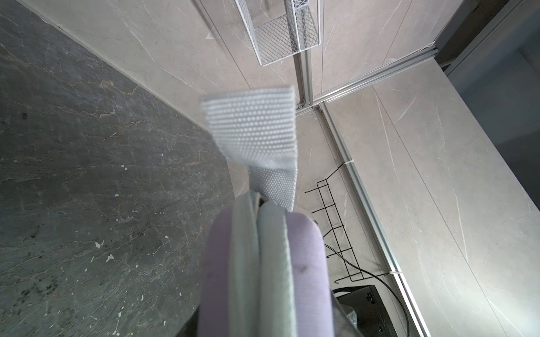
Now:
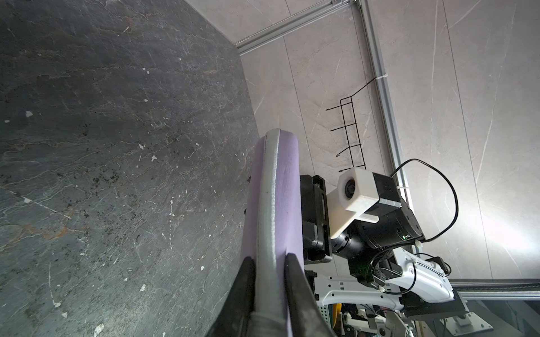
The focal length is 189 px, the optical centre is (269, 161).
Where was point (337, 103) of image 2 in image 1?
[314, 186]
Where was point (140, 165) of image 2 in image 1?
[90, 268]
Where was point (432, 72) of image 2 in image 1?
[391, 156]
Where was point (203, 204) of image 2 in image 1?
[162, 313]
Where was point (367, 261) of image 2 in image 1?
moved
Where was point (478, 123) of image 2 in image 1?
[445, 200]
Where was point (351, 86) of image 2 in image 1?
[324, 170]
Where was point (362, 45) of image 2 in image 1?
[328, 138]
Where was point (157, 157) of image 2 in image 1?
[114, 256]
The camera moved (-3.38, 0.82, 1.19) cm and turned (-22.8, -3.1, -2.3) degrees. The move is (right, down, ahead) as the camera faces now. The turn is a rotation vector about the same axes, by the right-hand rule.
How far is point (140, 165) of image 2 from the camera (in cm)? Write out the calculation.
In image 1: (90, 268)
Lens distortion: small, but non-square pixels can throw off triangulation
Depth ≈ 27.7 cm
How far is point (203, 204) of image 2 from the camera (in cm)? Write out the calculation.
In image 1: (162, 313)
Lens distortion: small, but non-square pixels can throw off triangulation
Depth ≈ 38.6 cm
